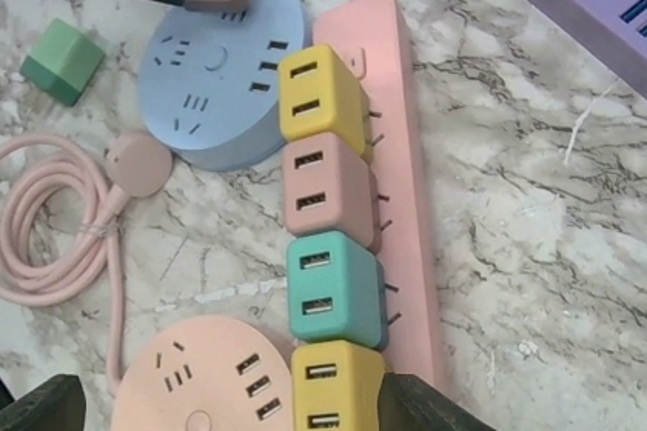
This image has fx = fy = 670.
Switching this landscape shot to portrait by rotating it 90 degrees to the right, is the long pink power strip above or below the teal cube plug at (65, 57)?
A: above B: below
B
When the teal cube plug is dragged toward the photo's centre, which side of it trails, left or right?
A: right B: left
B
